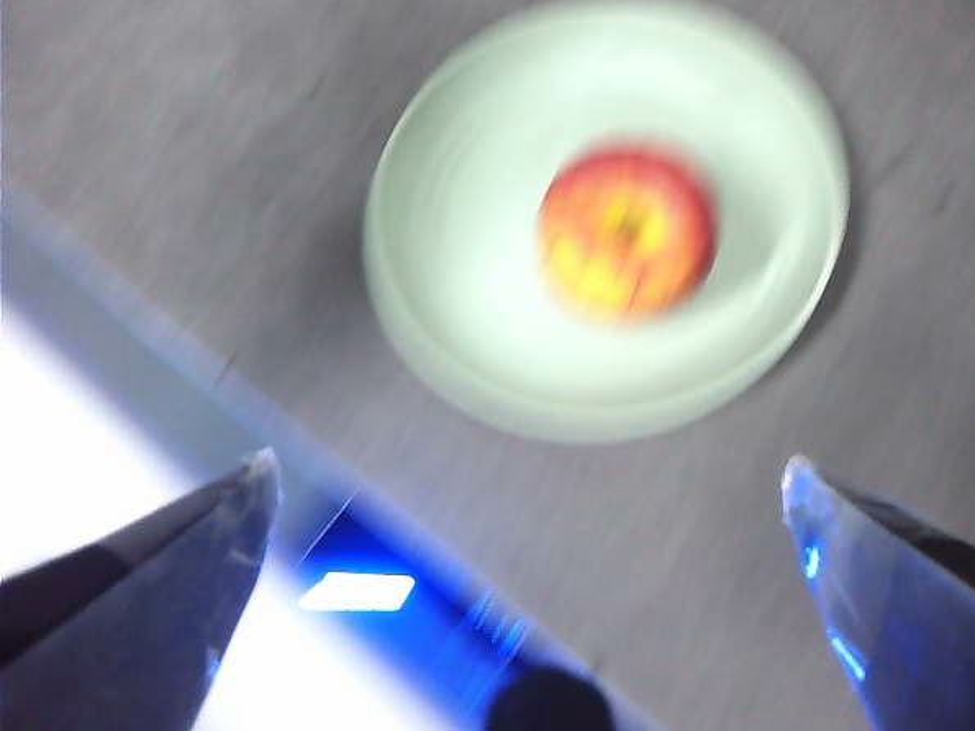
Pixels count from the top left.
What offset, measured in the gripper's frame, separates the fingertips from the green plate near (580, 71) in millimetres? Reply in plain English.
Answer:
To touch the green plate near (580, 71), the robot must shift its gripper 21 millimetres to the right, 62 millimetres up and 250 millimetres forward.
